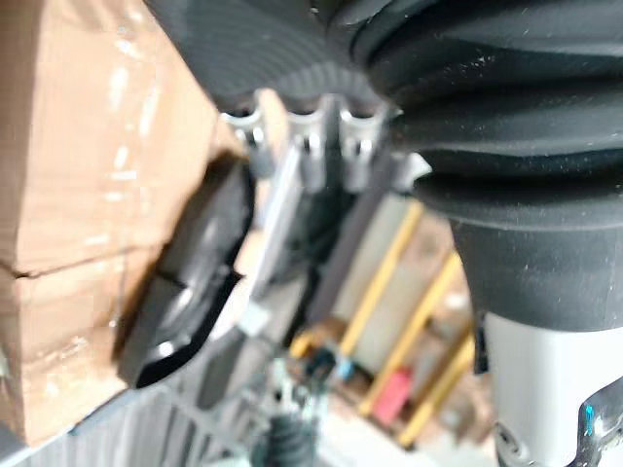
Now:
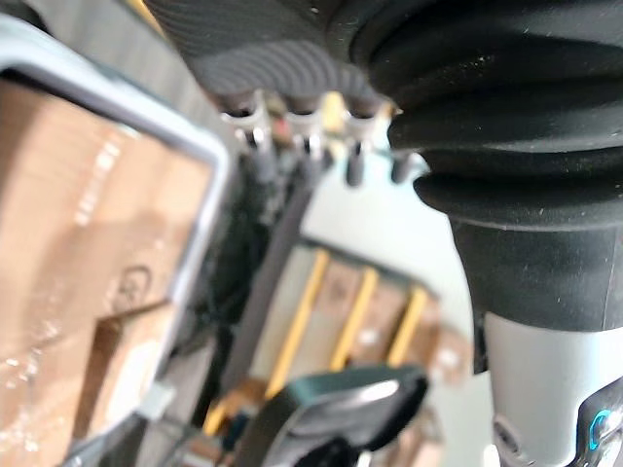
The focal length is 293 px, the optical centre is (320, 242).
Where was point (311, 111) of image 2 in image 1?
on the gripper
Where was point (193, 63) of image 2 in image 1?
on the gripper
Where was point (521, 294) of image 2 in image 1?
on the gripper
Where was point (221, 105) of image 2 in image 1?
on the gripper
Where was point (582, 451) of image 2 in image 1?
on the gripper
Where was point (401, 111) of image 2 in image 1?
on the gripper
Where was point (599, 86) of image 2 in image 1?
on the gripper
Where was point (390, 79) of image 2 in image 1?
on the gripper
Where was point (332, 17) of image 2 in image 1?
on the gripper
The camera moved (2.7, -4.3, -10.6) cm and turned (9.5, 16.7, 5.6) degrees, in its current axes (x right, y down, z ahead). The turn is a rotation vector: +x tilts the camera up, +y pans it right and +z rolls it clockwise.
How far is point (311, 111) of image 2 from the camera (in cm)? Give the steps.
In image 1: it moves with the camera, so can't triangulate
Estimated depth ≈ 12.1 cm
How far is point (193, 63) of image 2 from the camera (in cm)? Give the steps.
In image 1: it moves with the camera, so can't triangulate
Estimated depth ≈ 8.4 cm
